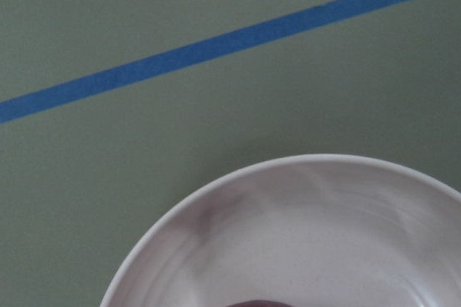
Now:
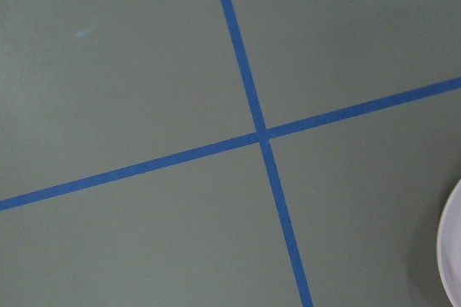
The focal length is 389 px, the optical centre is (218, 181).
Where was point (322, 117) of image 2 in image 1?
out of view
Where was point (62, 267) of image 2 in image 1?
out of view
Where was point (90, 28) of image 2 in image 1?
out of view
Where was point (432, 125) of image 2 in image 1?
[113, 144]
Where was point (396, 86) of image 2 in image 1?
[43, 72]
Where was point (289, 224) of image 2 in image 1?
out of view
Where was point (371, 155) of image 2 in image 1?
[4, 205]
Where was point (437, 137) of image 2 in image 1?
[123, 168]
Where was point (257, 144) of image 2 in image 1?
out of view
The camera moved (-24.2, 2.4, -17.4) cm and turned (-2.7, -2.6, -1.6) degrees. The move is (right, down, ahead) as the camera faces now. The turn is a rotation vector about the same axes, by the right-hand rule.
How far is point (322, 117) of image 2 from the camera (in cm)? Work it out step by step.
Same point in image 1: out of view, so can't triangulate
Depth ≈ 37.2 cm
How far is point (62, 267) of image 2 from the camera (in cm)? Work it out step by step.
Same point in image 1: out of view, so can't triangulate
Depth ≈ 39.6 cm
